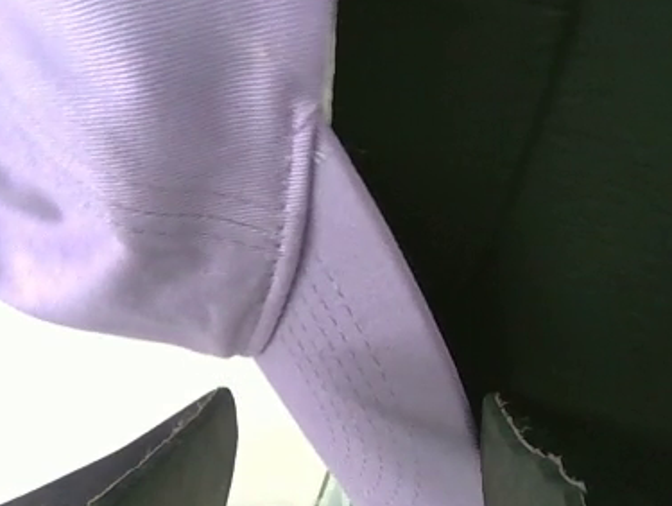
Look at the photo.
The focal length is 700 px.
Of the lavender brim at 386,426 and the point at 162,383, the one sitting further away is the point at 162,383.
From the point at 33,60 to the lavender brim at 386,426 it is 10 centimetres.
In this photo, of the point at 237,191 and the point at 29,218, the more distant one is the point at 29,218.
Seen from the camera, the point at 33,60 lies at a depth of 12 centimetres.
Measured from the camera, the closer of the point at 165,329 and the point at 67,128 is the point at 67,128.
The point at 237,191 and the point at 352,99 are 3 centimetres apart.
In this image, the depth of the point at 352,99 is roughly 13 centimetres.
